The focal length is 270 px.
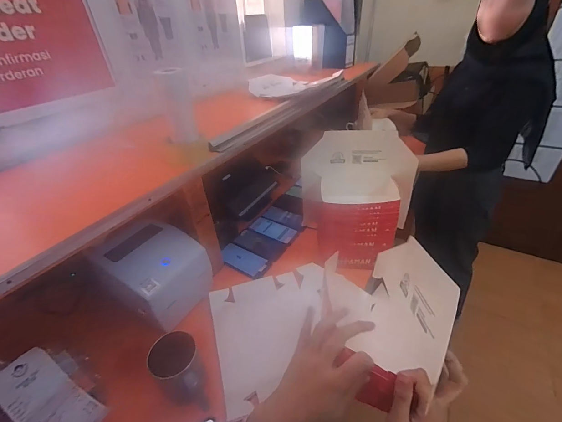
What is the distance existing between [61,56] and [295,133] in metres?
0.950

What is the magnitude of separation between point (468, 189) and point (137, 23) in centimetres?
124.8

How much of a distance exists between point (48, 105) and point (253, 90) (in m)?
0.668

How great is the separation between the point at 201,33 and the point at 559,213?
2.371 metres

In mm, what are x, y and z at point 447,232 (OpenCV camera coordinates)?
(681, 87, 1118)

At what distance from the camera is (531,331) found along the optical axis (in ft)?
5.086

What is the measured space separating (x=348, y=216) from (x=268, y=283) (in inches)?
10.69

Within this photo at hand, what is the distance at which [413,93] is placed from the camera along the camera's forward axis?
1297 millimetres

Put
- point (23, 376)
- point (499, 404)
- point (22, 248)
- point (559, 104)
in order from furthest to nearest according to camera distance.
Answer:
point (499, 404), point (559, 104), point (22, 248), point (23, 376)

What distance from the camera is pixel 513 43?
2.763ft

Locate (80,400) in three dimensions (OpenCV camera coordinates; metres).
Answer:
(-0.336, 0.316, 0.456)

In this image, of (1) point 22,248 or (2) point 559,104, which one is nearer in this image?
(1) point 22,248

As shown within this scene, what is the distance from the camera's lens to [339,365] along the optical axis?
296 millimetres

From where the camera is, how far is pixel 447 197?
1.076 meters

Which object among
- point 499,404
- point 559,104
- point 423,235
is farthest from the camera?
point 499,404

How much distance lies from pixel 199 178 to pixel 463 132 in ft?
3.202

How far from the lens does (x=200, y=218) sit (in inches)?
25.97

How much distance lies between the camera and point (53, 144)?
762 mm

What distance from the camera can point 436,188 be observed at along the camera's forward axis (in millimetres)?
1088

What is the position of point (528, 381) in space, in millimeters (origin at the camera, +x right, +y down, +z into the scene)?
(1390, 957, 1533)

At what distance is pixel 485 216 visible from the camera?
1.068 meters

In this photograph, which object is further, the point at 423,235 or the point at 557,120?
the point at 557,120

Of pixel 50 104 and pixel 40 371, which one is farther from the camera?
pixel 50 104
